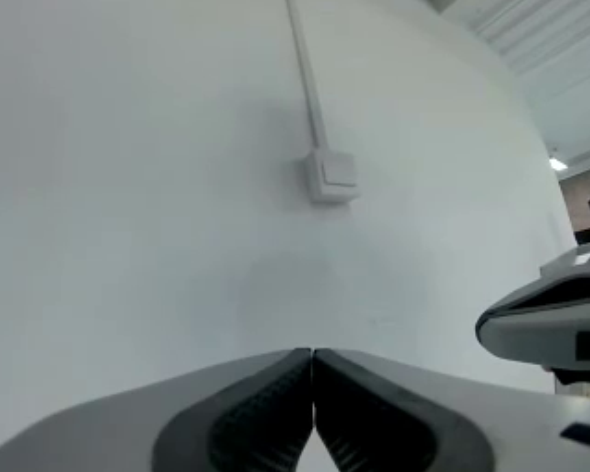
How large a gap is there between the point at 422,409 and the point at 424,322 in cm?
55.6

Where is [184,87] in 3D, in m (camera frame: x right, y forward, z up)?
(-0.187, 0.411, 0.242)

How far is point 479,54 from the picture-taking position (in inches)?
49.85

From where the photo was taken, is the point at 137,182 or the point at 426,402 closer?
the point at 426,402

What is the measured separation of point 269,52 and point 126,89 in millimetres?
296

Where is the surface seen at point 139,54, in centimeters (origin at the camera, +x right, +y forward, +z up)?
(-26.7, 38.4, 30.0)

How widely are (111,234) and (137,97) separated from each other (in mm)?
216

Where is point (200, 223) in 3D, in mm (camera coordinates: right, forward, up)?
(-133, 385, 17)

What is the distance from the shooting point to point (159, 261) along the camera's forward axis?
351 mm

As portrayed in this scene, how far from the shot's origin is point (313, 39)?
581 millimetres

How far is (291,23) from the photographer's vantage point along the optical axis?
0.56 meters

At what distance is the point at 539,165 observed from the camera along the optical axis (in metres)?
1.28

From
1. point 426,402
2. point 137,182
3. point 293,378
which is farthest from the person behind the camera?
point 137,182

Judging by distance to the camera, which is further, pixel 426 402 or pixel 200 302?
pixel 200 302

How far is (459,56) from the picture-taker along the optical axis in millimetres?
1057

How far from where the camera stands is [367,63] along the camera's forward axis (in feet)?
2.15

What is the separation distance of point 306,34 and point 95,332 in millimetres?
715

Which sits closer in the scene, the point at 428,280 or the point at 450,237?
the point at 428,280

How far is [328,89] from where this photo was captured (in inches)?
22.03

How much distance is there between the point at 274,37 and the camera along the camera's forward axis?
20.72 inches

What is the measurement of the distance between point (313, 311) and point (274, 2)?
2.320ft

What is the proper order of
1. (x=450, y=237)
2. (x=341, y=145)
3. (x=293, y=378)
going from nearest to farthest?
(x=293, y=378) < (x=341, y=145) < (x=450, y=237)

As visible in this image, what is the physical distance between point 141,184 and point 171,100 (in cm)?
15.0
